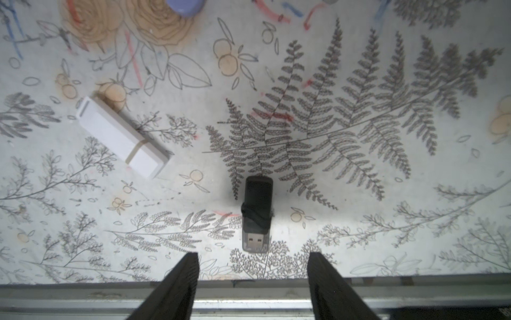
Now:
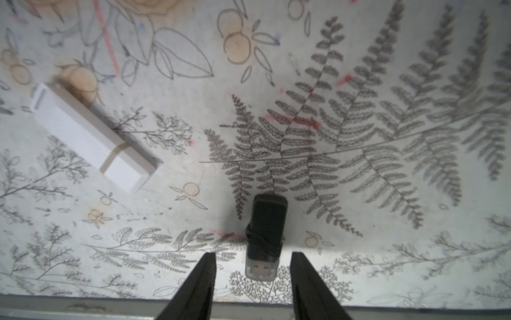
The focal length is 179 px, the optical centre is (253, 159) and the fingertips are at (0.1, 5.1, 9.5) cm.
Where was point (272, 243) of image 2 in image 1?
[263, 217]
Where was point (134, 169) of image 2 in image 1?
[152, 158]
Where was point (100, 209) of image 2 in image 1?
[122, 197]
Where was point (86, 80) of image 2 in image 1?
[117, 93]
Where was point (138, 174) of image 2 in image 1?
[155, 163]
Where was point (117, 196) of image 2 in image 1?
[137, 185]
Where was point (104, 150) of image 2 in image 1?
[130, 144]
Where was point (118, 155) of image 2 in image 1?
[140, 148]
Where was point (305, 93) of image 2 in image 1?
[279, 94]
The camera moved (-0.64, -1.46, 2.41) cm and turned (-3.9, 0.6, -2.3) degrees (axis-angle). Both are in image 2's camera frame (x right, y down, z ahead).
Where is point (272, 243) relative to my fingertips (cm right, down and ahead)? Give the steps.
Same point in image 1: (263, 217)
Lens distortion: small
Without the rotation = (263, 217) rotated by (3.9, -0.6, 2.3) degrees = (259, 204)
Shift in y = 204 - 243 = -39 px
Pixels from centre = 204 - 159 = 45 px
Depth = (focal length * move down - pixels from centre * move ahead) / shift = (179 * (-1.46) - 45 * 2.41) / (-39) = (-261.34 - 108.45) / (-39) = -369.79 / (-39) = 9.5 cm
Right of the camera: about 1.0 cm
Down from the camera: about 4.1 cm
From the fingertips = (right, down, depth) - fingertips = (1.0, 4.1, 9.5) - (0.1, 5.1, 9.5) = (0.9, -1.0, 0.0) cm
Between the fingers? yes
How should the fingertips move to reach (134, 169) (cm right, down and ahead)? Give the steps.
Same point in image 1: (152, 158)
Lens distortion: small
Without the rotation = (152, 158) rotated by (3.9, -0.6, 2.3) degrees = (150, 142)
Shift in y = 142 - 169 = -27 px
Pixels from centre = 142 - 159 = -17 px
Depth = (focal length * move down - pixels from centre * move ahead) / shift = (179 * (-1.46) - (-17) * 2.41) / (-27) = (-261.34 - (-40.97)) / (-27) = -220.37 / (-27) = 8.2 cm
Right of the camera = (x - centre x) * depth / focal length = (134 - 253) * 8.2 / 179 = -5.5 cm
Down from the camera = (y - centre y) * depth / focal length = (169 - 159) * 8.2 / 179 = 0.5 cm
From the fingertips = (right, down, depth) - fingertips = (-5.5, 0.5, 8.2) - (0.1, 5.1, 9.5) = (-5.6, -4.6, -1.3) cm
Between the fingers? no
